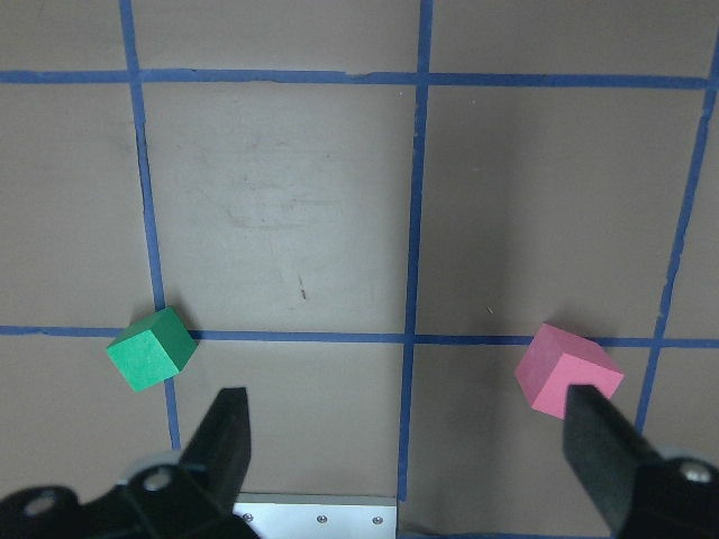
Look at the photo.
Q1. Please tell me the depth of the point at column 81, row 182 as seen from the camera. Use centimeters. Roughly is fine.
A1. Approx. 46 centimeters.

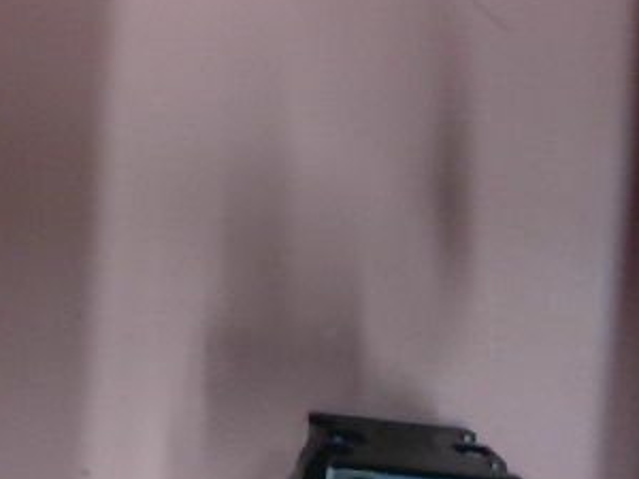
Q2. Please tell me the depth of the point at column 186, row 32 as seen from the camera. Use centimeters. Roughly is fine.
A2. Approx. 18 centimeters.

